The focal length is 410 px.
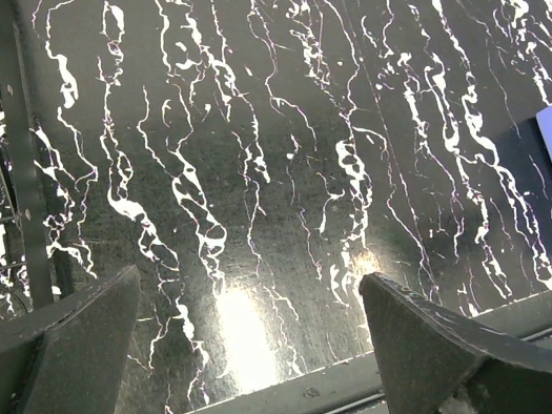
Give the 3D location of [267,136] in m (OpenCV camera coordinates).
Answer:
(-0.008, -0.068, 0.398)

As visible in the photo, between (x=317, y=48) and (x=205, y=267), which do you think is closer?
(x=205, y=267)

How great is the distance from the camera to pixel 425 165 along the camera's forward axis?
1.443 feet

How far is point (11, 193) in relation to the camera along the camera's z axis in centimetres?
26.1

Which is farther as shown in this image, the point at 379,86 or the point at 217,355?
the point at 379,86

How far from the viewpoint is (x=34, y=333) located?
0.259 feet

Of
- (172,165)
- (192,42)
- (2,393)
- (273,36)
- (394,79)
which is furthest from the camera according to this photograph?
(394,79)

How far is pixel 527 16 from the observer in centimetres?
54.7

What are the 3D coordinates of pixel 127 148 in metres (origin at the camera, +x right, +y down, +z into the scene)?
(-0.130, -0.051, 0.357)

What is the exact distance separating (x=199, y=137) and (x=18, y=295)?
199 millimetres

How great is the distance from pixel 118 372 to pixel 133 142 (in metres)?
0.274

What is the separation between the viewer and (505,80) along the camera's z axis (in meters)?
0.506

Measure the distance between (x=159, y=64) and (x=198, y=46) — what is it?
44 mm

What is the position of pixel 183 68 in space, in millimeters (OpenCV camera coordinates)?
(-88, -132, 393)

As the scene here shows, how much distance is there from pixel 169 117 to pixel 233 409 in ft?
0.857

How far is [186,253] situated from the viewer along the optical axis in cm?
34.7

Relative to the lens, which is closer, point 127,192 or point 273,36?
point 127,192

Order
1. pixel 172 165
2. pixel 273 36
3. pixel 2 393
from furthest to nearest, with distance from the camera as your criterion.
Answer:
pixel 273 36 → pixel 172 165 → pixel 2 393

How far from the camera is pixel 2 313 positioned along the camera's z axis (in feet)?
0.964

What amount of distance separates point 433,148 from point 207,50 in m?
0.256

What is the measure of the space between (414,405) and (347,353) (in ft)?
0.890

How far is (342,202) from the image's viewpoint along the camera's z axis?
1.316ft

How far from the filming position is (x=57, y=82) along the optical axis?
1.169 ft
